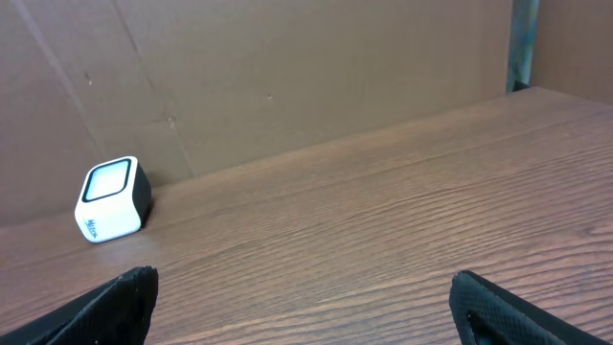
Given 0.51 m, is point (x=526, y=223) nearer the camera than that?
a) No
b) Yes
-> b)
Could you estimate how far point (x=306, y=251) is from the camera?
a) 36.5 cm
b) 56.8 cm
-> a)
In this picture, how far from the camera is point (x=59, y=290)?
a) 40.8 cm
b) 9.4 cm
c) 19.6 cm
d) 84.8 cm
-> a)
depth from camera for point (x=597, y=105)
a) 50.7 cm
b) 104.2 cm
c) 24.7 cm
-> a)
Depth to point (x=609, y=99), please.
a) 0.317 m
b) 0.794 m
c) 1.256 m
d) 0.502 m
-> d)
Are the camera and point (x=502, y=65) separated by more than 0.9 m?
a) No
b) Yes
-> a)
